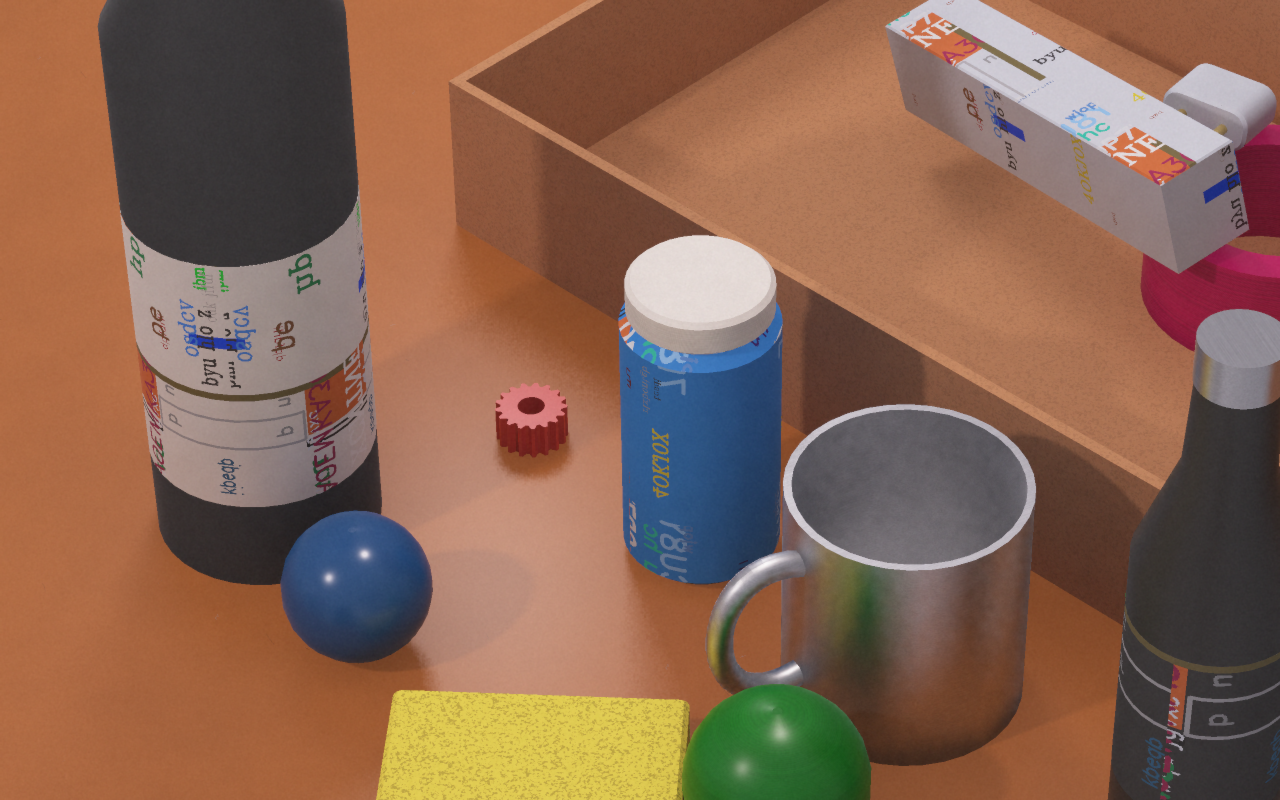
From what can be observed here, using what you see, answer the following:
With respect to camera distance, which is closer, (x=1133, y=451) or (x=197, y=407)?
(x=197, y=407)

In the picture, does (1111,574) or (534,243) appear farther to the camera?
(534,243)

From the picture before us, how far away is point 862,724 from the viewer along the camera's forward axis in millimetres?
1427

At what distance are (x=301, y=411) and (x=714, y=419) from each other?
0.506 feet

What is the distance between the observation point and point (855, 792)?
53.76 inches

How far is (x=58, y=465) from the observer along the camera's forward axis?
1.572 m

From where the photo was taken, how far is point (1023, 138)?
1.622 metres

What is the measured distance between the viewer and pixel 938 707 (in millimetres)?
1419

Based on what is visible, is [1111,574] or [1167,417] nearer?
[1111,574]

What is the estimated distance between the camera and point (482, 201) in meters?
1.667

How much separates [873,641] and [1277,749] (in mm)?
148

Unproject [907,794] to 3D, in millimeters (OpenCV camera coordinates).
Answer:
(97, 143, 1425)

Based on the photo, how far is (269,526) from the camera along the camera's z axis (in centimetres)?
149.7

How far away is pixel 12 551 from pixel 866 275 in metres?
0.377

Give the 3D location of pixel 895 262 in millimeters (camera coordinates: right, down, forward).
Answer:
(108, -58, 1661)

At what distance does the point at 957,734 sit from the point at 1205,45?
437mm

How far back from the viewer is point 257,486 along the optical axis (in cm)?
148.4
